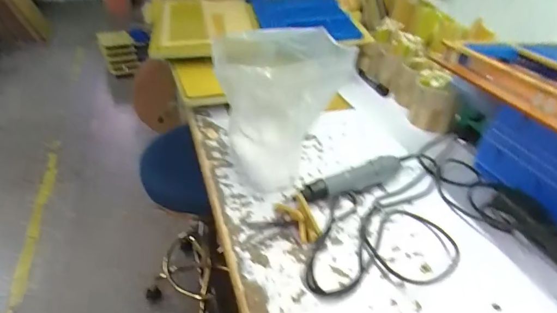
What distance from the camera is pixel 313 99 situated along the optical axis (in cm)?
56.3

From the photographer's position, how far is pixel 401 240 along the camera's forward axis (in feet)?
1.79

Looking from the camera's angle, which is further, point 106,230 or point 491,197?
point 106,230

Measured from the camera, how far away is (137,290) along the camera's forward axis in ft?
4.21

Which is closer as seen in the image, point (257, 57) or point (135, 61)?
point (257, 57)

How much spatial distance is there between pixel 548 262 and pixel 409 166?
0.790ft

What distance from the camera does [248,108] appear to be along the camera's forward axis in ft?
2.16

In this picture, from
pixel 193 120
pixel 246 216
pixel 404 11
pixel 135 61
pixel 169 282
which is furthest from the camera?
pixel 135 61

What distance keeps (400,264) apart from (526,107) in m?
0.27

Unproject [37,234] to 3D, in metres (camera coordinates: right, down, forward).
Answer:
(-0.885, 0.288, 1.440)

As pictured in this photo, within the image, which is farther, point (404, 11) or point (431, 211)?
point (404, 11)

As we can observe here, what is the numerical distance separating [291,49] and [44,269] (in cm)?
124.0

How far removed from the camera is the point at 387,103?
89.7cm

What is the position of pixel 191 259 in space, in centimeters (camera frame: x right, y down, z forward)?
(-32.5, 38.2, 145.6)

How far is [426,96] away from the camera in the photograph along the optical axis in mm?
816

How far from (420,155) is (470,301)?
29.7cm

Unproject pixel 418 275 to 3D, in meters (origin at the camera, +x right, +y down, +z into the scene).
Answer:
(0.181, 0.154, 0.507)

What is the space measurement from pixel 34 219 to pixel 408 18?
1493 millimetres

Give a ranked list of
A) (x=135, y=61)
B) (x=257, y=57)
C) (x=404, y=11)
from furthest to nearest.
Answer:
(x=135, y=61) → (x=404, y=11) → (x=257, y=57)

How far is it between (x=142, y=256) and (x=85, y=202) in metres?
0.49

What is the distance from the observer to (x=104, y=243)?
4.649 feet

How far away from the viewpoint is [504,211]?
58.3 cm

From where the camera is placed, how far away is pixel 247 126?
723 millimetres
